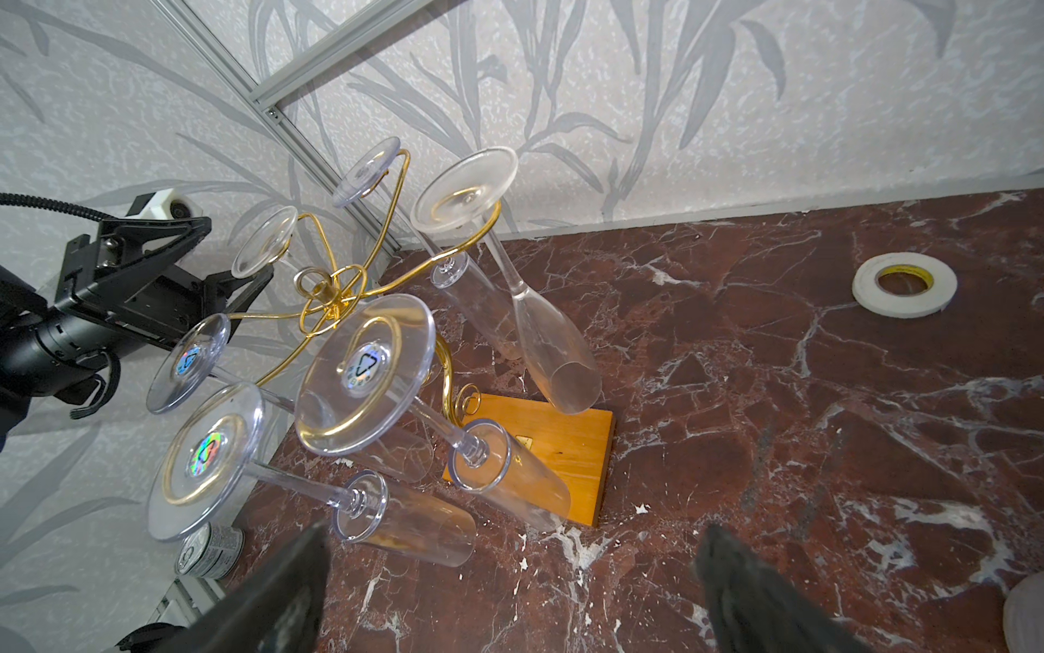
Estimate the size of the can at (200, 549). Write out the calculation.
Physical span: about 9.3 cm
Edges: (181, 546), (238, 556)
Apparent span = sqrt((238 - 181)^2 + (556 - 546)^2) = 58 px
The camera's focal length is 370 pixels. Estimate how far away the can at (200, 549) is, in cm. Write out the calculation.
Distance = focal length * physical span / apparent span = 370 * 9.3 / 58 = 59.3 cm
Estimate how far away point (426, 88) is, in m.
0.592
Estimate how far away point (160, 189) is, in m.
0.633
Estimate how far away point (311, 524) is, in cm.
59.3
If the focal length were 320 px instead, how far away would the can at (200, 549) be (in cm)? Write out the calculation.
Distance = focal length * physical span / apparent span = 320 * 9.3 / 58 = 51.3 cm
